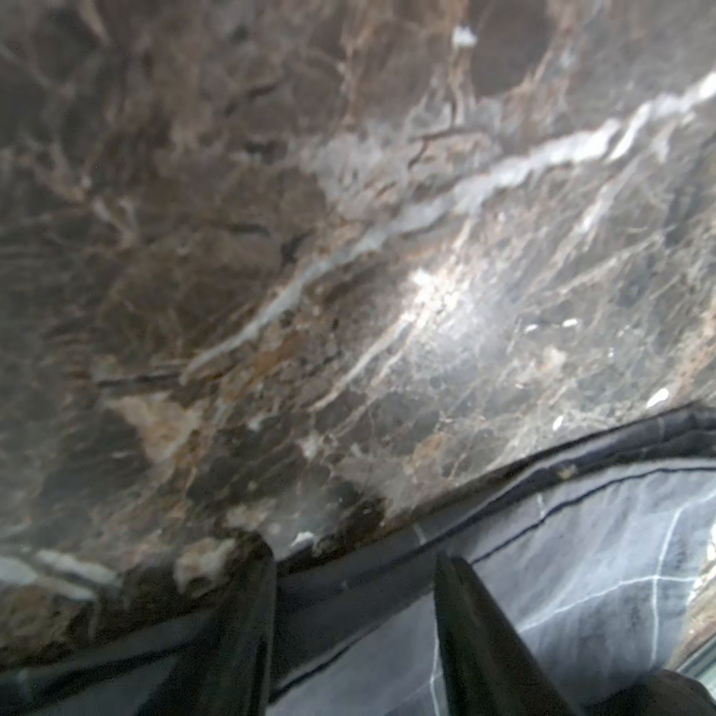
Query: quick check: the pillowcase at (596, 559) left or right of the tool tip
Result: right
Query: In the direction the gripper is pointing, how far off is the pillowcase at (596, 559)? Use mm. Roughly is fine. Say it as you would aloud.
Result: twenty-eight millimetres
